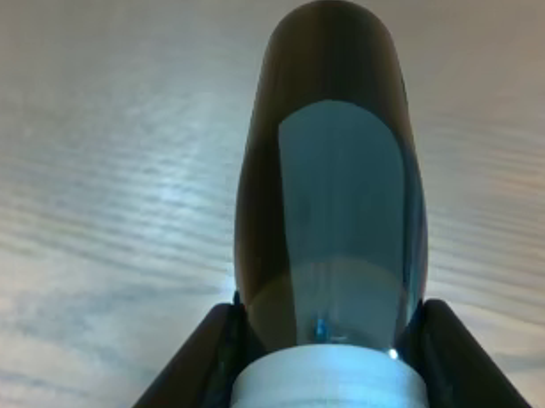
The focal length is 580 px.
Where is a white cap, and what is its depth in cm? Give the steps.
Location: (323, 394)
Endpoints: (233, 395), (425, 395)
Apparent span = 425 - 233 = 192 px
Actual span ≈ 2.5 cm
Distance = focal length · actual span / apparent span = 580 · 2.5 / 192 = 7.6 cm
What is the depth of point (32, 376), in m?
0.298
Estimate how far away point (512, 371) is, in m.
0.305
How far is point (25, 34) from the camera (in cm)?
24.8
